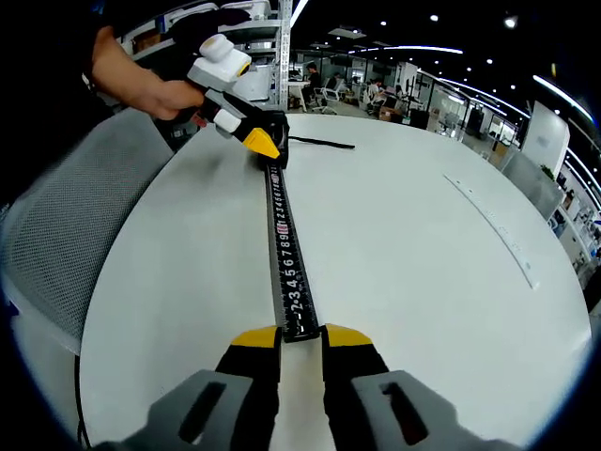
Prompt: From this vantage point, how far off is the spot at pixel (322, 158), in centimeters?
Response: Roughly 33.2 centimeters

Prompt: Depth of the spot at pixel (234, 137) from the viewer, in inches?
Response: Roughly 16.1 inches

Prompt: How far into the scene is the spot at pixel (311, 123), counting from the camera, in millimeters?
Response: Roughly 507 millimeters

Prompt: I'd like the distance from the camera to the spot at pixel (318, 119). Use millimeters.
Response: Roughly 550 millimeters

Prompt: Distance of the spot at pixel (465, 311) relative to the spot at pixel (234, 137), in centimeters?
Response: Roughly 51.8 centimeters

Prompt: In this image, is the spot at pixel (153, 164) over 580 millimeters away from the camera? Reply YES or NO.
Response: NO

